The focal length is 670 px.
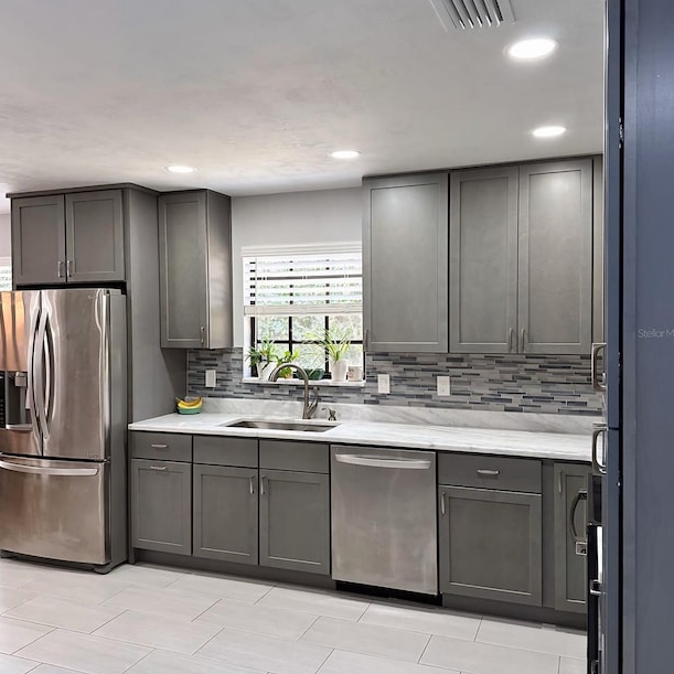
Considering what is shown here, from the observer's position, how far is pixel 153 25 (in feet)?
6.46

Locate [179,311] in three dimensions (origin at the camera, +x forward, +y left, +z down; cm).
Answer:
(448, 106, -17)

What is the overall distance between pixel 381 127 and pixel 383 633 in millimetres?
2422

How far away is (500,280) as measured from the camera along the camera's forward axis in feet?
12.2

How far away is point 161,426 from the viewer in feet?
13.7

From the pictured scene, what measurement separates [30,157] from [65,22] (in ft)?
5.69

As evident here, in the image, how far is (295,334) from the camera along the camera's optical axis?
15.4 ft

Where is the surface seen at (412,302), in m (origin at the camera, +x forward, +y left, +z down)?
(3.91, -0.44, -0.20)

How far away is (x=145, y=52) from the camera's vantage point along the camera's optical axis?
2157 millimetres

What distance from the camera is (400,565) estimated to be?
3611 mm

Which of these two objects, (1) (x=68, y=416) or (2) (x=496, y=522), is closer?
(2) (x=496, y=522)

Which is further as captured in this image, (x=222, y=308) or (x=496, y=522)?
(x=222, y=308)

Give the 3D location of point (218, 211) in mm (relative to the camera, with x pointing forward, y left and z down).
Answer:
(4526, 804, -856)

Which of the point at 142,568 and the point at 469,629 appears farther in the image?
the point at 142,568

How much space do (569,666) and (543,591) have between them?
0.44 m

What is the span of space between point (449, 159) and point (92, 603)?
3104 mm

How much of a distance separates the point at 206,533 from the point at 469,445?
1.71 metres

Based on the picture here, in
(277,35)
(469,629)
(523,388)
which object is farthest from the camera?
(523,388)

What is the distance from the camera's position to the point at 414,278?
12.8 feet

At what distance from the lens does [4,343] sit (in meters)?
4.32

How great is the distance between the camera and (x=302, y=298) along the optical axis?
4595mm

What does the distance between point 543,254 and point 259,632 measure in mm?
2455

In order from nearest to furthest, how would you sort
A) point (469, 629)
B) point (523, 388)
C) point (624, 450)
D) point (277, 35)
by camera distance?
point (624, 450) < point (277, 35) < point (469, 629) < point (523, 388)
